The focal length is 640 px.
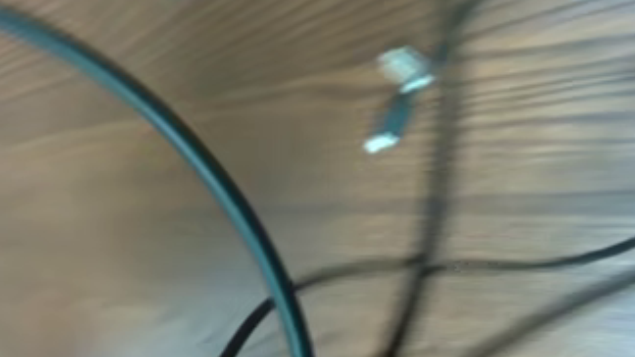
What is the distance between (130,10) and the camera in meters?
0.42

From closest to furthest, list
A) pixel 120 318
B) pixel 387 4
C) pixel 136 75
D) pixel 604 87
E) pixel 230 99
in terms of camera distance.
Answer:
pixel 604 87
pixel 387 4
pixel 230 99
pixel 136 75
pixel 120 318

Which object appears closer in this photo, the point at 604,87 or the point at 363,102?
the point at 604,87

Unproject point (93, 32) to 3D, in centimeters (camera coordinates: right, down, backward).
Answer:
(-15.8, -10.3, -45.3)

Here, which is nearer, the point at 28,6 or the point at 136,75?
the point at 136,75

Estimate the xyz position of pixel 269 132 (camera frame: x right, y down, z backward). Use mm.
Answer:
(-28, -27, -382)

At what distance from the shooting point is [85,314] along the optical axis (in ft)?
2.09

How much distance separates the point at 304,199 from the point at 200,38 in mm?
115

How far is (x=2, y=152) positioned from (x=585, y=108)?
543 mm

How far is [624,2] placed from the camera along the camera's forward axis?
0.24m

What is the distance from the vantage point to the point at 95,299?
611 mm

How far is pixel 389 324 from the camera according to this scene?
0.38 metres

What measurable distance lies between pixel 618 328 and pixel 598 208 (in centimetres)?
6.0

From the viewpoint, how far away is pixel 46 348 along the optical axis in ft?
2.44

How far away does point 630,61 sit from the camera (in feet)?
0.81

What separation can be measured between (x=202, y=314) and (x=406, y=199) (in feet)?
0.77

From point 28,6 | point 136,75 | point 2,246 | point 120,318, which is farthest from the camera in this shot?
point 2,246

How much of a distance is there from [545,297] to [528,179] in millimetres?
61

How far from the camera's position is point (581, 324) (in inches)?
11.84

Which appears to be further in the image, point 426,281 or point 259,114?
point 259,114

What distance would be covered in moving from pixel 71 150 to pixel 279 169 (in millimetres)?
233

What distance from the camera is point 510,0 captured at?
0.27 metres

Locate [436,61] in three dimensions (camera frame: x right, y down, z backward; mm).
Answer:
(55, -54, -298)
